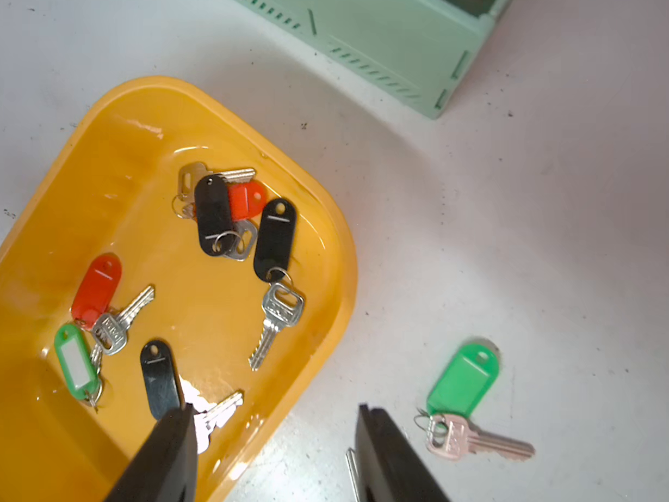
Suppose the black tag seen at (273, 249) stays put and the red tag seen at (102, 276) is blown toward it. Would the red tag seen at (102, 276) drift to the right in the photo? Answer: Yes
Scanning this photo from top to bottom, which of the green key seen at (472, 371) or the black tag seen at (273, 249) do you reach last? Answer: The green key
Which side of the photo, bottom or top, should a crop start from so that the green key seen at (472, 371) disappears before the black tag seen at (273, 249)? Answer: Bottom
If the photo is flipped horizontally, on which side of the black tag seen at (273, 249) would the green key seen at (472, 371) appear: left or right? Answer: Left
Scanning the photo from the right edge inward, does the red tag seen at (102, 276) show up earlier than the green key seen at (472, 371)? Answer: No
